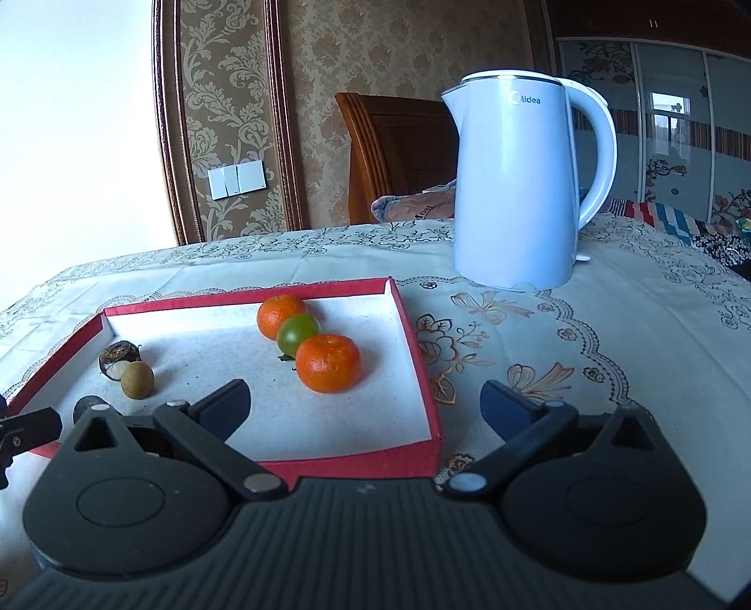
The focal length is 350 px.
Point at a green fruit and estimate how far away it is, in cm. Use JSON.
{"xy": [298, 327], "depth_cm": 25.2}
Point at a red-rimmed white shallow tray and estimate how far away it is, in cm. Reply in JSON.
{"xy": [376, 429], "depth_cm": 19.6}
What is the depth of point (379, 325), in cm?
29.8
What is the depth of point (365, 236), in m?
0.56
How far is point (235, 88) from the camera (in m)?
0.85
